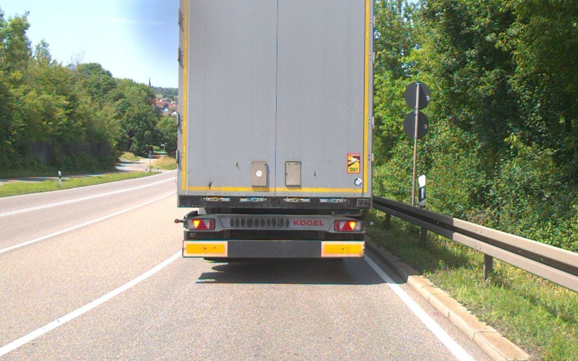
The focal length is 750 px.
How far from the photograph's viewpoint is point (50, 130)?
7379 cm

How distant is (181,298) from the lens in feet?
28.6

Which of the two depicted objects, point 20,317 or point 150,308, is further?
point 150,308

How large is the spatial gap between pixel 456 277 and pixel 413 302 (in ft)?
3.81

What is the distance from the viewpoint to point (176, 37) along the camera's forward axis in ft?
31.7

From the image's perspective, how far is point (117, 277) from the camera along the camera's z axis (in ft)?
34.3

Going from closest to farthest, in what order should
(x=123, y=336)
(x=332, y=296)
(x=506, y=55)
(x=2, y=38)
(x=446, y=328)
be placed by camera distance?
(x=123, y=336) → (x=446, y=328) → (x=332, y=296) → (x=506, y=55) → (x=2, y=38)

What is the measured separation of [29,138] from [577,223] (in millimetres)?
66511

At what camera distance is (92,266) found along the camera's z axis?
1126cm

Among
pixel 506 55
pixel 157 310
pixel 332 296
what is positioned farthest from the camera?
pixel 506 55

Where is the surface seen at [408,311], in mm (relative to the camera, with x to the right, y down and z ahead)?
(1278, 1345, 8041)

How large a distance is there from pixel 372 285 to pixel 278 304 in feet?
5.83

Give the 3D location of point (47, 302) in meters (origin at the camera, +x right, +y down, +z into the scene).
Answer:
(-2.64, 1.27, 8.30)

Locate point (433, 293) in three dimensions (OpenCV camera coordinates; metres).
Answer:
(1.69, 1.26, 8.74)

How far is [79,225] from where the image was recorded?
18.2m

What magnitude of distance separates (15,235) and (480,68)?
34.5 feet

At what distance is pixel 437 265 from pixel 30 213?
628 inches

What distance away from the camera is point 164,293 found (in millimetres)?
9062

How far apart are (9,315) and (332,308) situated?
11.0 feet

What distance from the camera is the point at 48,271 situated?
10752 millimetres

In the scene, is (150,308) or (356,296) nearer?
(150,308)

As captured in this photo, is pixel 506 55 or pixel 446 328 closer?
pixel 446 328

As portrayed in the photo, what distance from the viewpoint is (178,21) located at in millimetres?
9498
